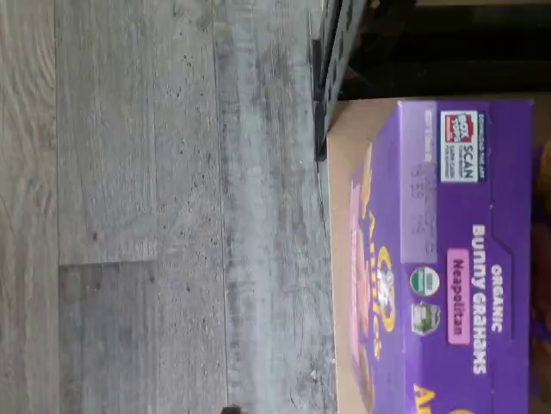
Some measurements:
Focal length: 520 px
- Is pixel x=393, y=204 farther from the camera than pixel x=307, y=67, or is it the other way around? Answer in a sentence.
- Of pixel x=393, y=204 and pixel x=307, y=67, the one sitting further away is pixel x=307, y=67.
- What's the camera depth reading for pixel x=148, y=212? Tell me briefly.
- From the lens, pixel x=148, y=212 is about 0.455 meters away.
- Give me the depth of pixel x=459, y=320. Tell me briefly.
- The scene depth at pixel x=459, y=320 is 0.177 meters.
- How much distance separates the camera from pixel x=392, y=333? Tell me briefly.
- Along the camera's viewing axis, pixel x=392, y=333 is 0.200 meters out.
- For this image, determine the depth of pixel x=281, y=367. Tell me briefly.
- The camera is separated from pixel x=281, y=367 by 0.444 meters.
